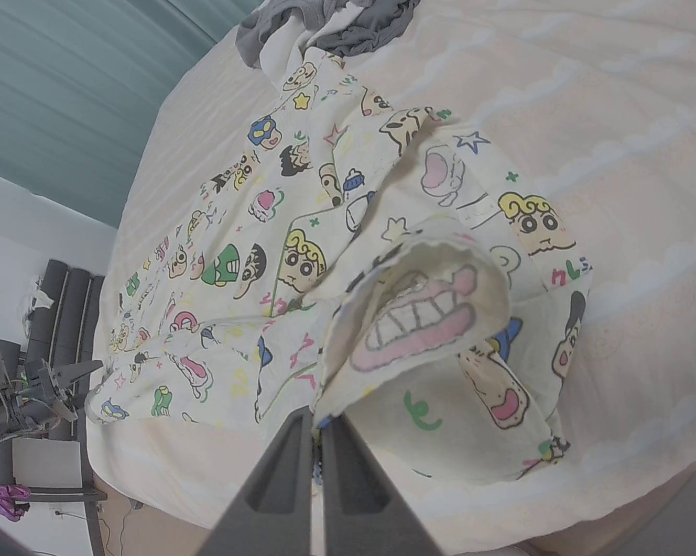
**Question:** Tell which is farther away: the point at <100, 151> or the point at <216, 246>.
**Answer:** point at <100, 151>

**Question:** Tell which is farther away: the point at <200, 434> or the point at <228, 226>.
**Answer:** point at <228, 226>

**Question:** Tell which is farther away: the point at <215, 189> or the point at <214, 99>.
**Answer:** point at <214, 99>

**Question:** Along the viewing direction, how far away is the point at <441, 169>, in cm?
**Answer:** 17.7

